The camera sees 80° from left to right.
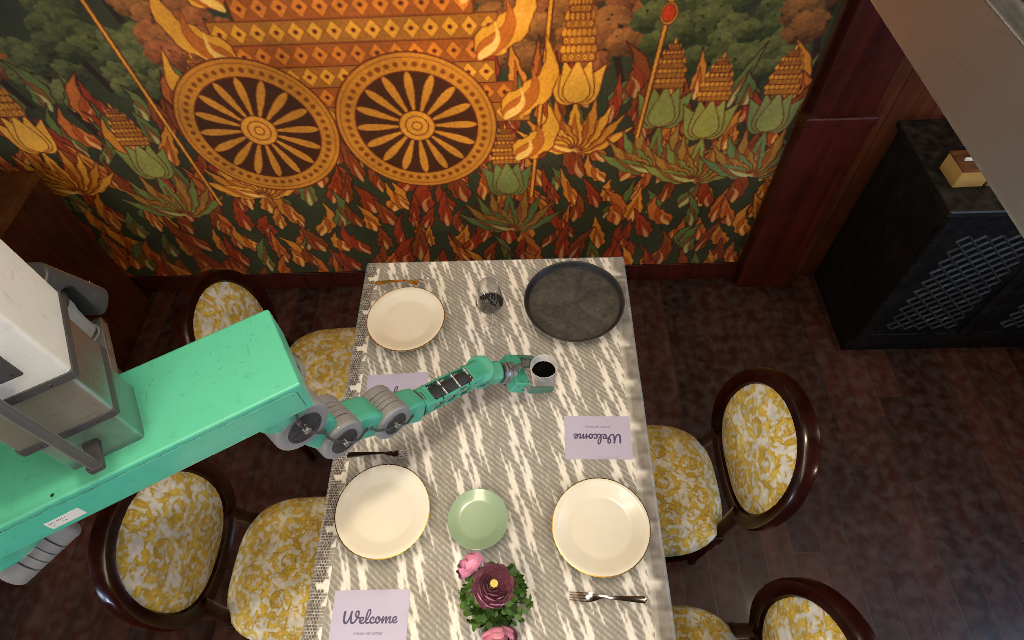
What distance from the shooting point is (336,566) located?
165.3 cm

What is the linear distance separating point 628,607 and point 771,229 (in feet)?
6.085

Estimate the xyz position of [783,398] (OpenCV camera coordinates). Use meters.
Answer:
(0.765, 0.221, 1.709)

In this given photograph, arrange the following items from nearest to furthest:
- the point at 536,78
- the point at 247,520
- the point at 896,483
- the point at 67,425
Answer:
1. the point at 67,425
2. the point at 247,520
3. the point at 536,78
4. the point at 896,483

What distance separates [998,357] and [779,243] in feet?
3.721

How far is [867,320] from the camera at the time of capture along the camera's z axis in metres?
2.631

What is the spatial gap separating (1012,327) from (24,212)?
4.148 m

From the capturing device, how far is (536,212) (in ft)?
8.996

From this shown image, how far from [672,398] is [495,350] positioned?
108.7cm

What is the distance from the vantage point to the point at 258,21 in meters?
2.013

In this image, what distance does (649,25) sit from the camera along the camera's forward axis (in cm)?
202.5

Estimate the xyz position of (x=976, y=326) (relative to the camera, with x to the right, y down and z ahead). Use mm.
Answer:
(2031, 28, 2653)

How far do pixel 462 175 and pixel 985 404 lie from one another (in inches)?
98.22

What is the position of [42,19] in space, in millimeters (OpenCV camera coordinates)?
(-1553, -994, 2007)

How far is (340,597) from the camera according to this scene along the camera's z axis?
1607 millimetres

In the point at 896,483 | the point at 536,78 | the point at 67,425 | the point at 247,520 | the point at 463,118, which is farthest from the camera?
the point at 896,483

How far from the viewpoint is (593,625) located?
154.7cm

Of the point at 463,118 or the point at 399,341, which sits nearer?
the point at 399,341

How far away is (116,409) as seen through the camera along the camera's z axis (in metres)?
0.865

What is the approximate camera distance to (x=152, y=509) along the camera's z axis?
1654 mm

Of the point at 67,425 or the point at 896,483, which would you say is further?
the point at 896,483

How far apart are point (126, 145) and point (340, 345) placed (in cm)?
118.2

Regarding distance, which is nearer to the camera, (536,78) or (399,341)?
(399,341)
